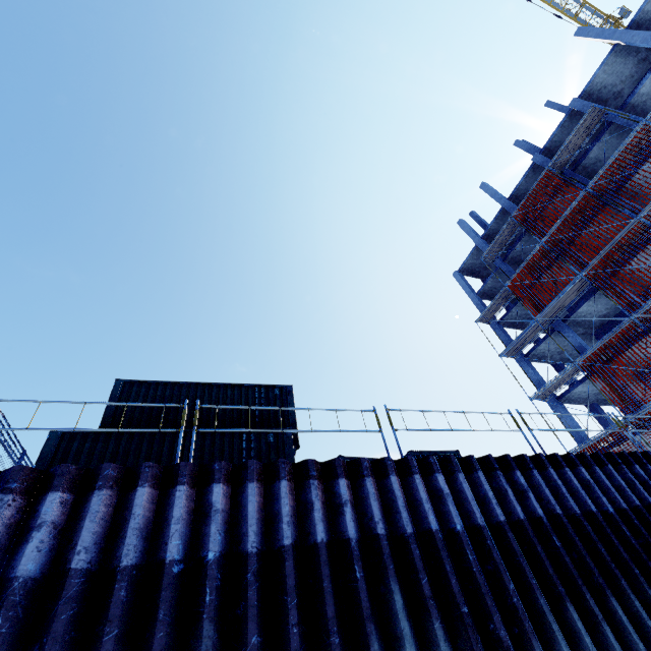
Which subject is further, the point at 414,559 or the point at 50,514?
the point at 414,559

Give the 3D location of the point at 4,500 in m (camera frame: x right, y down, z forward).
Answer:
(-3.91, 2.14, 3.97)

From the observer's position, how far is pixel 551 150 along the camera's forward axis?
26.9 metres

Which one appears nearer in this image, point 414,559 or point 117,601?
point 117,601

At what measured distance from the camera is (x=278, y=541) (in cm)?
462

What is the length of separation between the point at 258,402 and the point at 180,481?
7244 mm

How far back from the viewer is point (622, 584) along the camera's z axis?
574cm

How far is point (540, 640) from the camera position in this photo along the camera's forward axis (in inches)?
190

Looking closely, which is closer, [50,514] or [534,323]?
[50,514]

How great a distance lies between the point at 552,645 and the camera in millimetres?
4773

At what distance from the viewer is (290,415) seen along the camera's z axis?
11906 mm

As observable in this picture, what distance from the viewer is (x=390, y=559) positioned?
15.9 ft

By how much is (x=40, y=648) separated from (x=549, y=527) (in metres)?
7.64

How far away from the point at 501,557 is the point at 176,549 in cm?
521

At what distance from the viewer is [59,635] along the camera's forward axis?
3359 mm

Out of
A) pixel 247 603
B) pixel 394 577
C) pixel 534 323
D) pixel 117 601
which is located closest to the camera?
pixel 117 601

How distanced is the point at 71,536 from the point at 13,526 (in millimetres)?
664

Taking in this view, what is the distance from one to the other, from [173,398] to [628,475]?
12.9 m

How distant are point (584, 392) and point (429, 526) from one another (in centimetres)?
2437

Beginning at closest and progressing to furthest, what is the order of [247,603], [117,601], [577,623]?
[117,601] → [247,603] → [577,623]

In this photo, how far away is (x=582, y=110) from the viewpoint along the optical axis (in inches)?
942

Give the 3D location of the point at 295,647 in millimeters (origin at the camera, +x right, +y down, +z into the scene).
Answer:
(-355, 3804, 3846)

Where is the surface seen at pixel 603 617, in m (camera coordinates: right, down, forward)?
(4.57, 4.81, 5.35)
